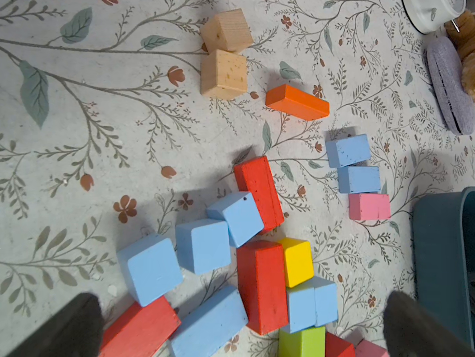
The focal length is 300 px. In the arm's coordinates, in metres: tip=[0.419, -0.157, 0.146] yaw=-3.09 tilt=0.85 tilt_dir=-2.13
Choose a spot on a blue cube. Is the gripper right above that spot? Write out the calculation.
Blue cube: pixel (146, 258)
Going straight down, the gripper lands at: (148, 254)
Error right in the picture ≈ -0.001 m
Error up in the picture ≈ -0.003 m
Picture right, in the arm's axes = (cos(yaw), sin(yaw)) = (cos(-3.09), sin(-3.09)) = (-0.999, -0.052)
Picture up, in the arm's axes = (-sin(yaw), cos(yaw)) = (0.052, -0.999)
Move = error right * picture right + error up * picture up = -0.001 * (-0.999, -0.052) + (-0.003) * (0.052, -0.999) = (0.001, 0.003) m
New position = tip + move = (0.419, -0.157) + (0.001, 0.003) = (0.420, -0.154) m
Length of the move = sqrt(0.001^2 + 0.003^2) = 0.003 m
Lined up (within 0.02 m)? 0.003 < 0.02, so yes
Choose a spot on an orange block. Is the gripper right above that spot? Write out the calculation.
Orange block: pixel (289, 100)
Going straight down, the gripper lands at: (148, 254)
Error right in the picture ≈ 0.126 m
Error up in the picture ≈ 0.119 m
Picture right, in the arm's axes = (cos(yaw), sin(yaw)) = (cos(-3.09), sin(-3.09)) = (-0.999, -0.052)
Picture up, in the arm's axes = (-sin(yaw), cos(yaw)) = (0.052, -0.999)
Move = error right * picture right + error up * picture up = 0.126 * (-0.999, -0.052) + 0.119 * (0.052, -0.999) = (-0.120, -0.125) m
New position = tip + move = (0.419, -0.157) + (-0.120, -0.125) = (0.299, -0.282) m
Length of the move = sqrt((-0.120)^2 + (-0.125)^2) = 0.173 m
Lined up (within 0.02 m)? 0.173 >= 0.02, so no
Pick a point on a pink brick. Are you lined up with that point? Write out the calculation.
Pink brick: pixel (369, 204)
Going straight down, the gripper lands at: (148, 254)
Error right in the picture ≈ 0.260 m
Error up in the picture ≈ 0.025 m
Picture right, in the arm's axes = (cos(yaw), sin(yaw)) = (cos(-3.09), sin(-3.09)) = (-0.999, -0.052)
Picture up, in the arm's axes = (-sin(yaw), cos(yaw)) = (0.052, -0.999)
Move = error right * picture right + error up * picture up = 0.260 * (-0.999, -0.052) + 0.025 * (0.052, -0.999) = (-0.258, -0.038) m
New position = tip + move = (0.419, -0.157) + (-0.258, -0.038) = (0.161, -0.195) m
Length of the move = sqrt((-0.258)^2 + (-0.038)^2) = 0.261 m
Lined up (within 0.02 m)? 0.261 >= 0.02, so no
